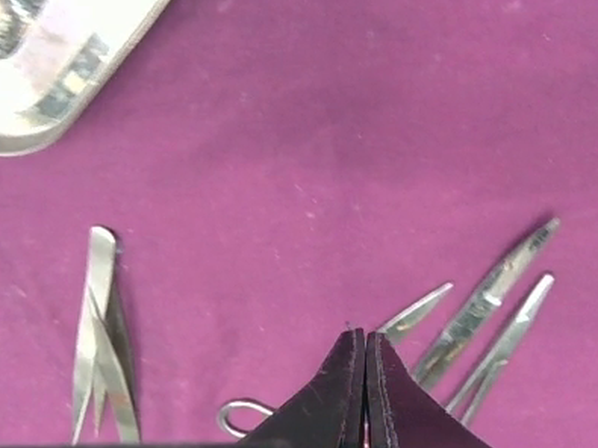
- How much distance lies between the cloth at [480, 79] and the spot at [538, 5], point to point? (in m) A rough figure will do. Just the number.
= 0.02
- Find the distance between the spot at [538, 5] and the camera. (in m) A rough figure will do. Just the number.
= 0.14
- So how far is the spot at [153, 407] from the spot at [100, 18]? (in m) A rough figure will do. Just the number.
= 0.18
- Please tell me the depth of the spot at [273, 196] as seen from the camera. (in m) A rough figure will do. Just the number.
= 0.19
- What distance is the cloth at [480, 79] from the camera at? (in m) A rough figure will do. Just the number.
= 0.16
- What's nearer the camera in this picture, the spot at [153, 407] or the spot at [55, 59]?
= spot at [55, 59]
